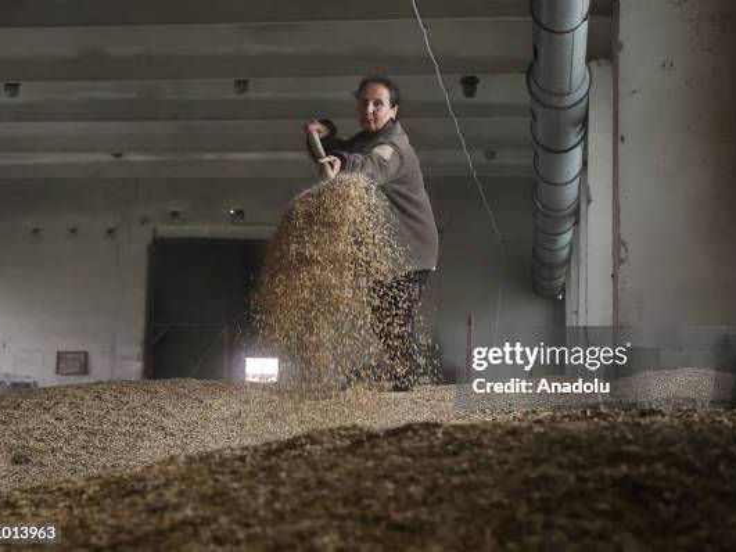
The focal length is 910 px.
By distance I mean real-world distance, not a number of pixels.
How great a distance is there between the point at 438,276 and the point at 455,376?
1.32m

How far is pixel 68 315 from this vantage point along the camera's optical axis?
1148cm

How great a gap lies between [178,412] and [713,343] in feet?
7.57

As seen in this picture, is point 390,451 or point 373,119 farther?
point 373,119

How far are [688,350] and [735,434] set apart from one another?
9.11 feet

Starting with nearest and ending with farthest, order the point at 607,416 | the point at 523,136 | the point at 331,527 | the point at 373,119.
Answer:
1. the point at 331,527
2. the point at 607,416
3. the point at 373,119
4. the point at 523,136

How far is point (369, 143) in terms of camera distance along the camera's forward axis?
3.54 meters

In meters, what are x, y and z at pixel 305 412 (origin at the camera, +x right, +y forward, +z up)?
(-0.21, 3.14, -0.47)

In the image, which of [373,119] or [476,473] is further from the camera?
[373,119]

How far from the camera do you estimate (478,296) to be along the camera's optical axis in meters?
10.8

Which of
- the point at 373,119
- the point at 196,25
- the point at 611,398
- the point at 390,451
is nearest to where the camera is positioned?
the point at 390,451

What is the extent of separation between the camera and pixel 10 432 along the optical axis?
3.19 meters

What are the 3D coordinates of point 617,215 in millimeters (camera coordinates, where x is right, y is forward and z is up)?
(1203, 4383, 291)

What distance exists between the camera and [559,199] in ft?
22.8

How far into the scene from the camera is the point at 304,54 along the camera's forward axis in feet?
22.7

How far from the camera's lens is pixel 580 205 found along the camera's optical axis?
26.4 ft

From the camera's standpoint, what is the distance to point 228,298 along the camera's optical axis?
11375mm

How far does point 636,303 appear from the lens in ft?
14.1

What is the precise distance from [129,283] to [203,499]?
1047 cm

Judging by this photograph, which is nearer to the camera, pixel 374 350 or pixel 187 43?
pixel 374 350

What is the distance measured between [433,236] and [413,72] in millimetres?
3681

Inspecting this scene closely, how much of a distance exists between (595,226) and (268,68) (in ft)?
9.21

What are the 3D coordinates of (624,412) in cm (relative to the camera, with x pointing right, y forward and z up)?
(64, 227, -34)
